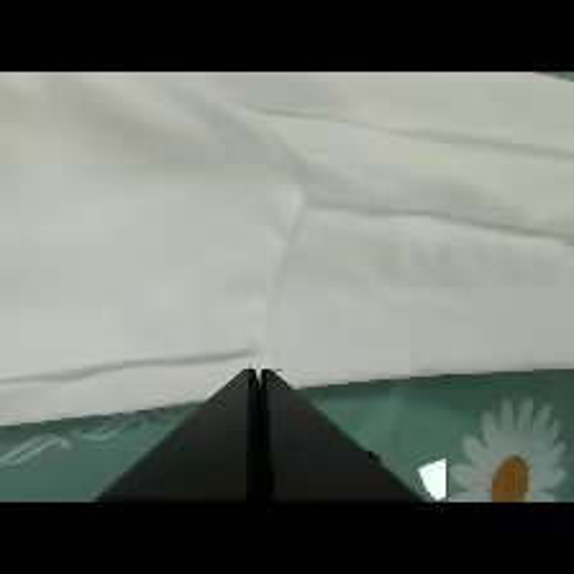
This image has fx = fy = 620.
Say which is more distant from the camera: point (567,349) or point (457,224). Reply in plain English.
Point (567,349) is more distant.
How far from the camera would you say point (372,144) is? Reply in plain English.
Approximately 13.0 inches.
Need depth of point (380,316) from the camera. Reply in plain English.
It's about 13.6 inches away.
Does point (462,149) appear deeper in the image than point (96,459)? (yes/no)
Yes
Does the gap between the lens and point (388,319) exceed 30 inches? (yes/no)
No
